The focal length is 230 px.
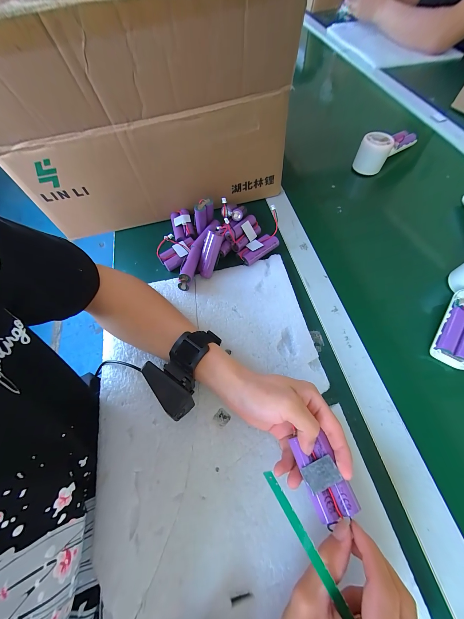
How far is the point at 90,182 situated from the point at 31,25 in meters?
0.16

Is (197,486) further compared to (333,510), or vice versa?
(197,486)

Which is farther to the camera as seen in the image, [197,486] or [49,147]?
[49,147]

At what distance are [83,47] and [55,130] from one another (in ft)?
0.33

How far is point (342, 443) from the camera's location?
206mm

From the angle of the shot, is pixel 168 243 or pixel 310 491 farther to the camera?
pixel 168 243

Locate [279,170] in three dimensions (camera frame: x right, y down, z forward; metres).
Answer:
(0.082, -0.243, 0.400)

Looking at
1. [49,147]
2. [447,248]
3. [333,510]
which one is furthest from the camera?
[447,248]

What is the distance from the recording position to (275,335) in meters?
0.31

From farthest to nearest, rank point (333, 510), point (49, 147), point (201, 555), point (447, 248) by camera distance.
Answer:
point (447, 248), point (49, 147), point (201, 555), point (333, 510)

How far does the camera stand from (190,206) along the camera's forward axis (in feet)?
1.36

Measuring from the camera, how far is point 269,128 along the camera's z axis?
1.091ft

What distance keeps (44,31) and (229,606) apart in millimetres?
529

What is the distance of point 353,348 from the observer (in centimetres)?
30.4

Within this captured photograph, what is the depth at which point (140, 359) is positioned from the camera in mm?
307

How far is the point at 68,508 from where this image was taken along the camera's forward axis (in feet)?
0.64

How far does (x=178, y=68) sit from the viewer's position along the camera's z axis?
246 mm

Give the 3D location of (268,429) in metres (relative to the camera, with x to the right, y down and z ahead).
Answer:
(0.040, 0.131, 0.251)

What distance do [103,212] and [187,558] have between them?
18.25 inches

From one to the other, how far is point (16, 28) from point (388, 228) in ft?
2.31

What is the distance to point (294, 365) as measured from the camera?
0.29 meters

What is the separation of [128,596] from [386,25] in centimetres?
149.3

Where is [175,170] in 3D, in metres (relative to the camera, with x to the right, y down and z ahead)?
(-0.090, -0.220, 0.362)
